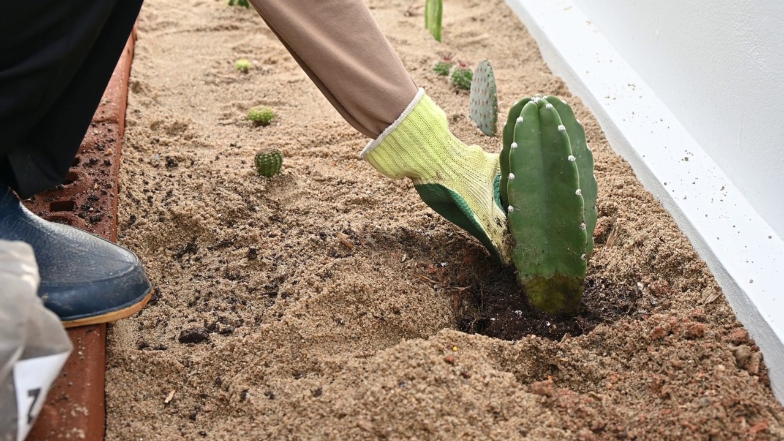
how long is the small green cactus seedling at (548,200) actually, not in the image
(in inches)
That's around 8.5 inches.
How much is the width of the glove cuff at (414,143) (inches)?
I'd put it at 3.5 inches.
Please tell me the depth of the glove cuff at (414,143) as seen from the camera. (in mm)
The glove cuff at (414,143) sits about 1150 millimetres away.
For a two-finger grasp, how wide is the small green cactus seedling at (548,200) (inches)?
That'd be about 3.6 inches.
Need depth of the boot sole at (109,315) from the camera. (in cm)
The camera is 106.1 centimetres from the boot sole at (109,315).
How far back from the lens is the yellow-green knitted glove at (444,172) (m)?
The yellow-green knitted glove at (444,172) sits about 1.171 metres away.
